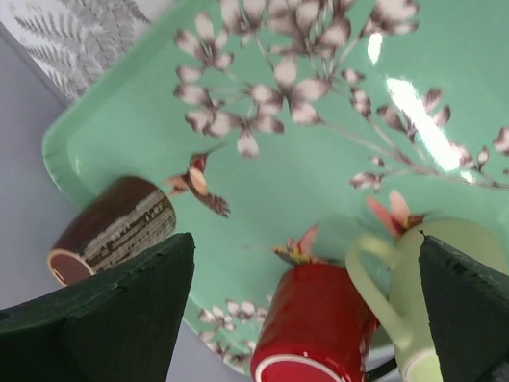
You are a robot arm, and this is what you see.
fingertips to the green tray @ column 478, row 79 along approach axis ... 12.6 centimetres.
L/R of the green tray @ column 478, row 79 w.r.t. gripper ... Right.
